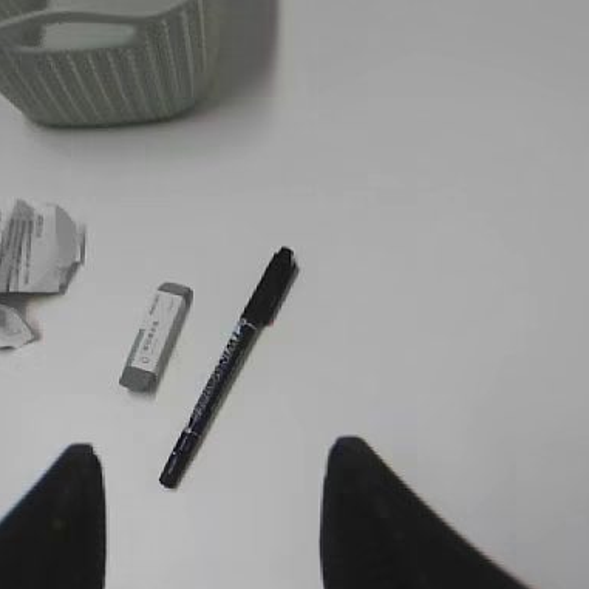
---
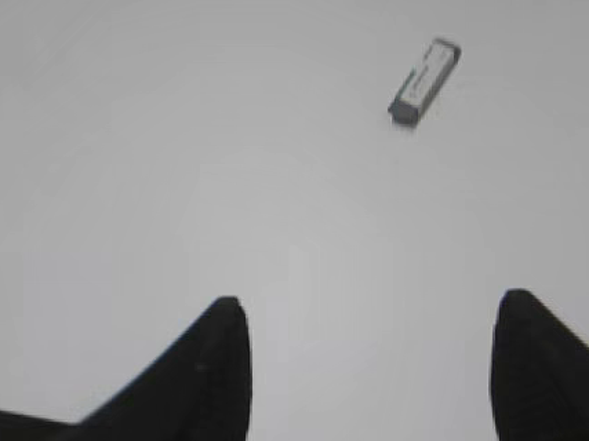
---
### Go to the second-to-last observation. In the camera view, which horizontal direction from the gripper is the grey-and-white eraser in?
Left

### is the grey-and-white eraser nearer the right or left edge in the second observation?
Right

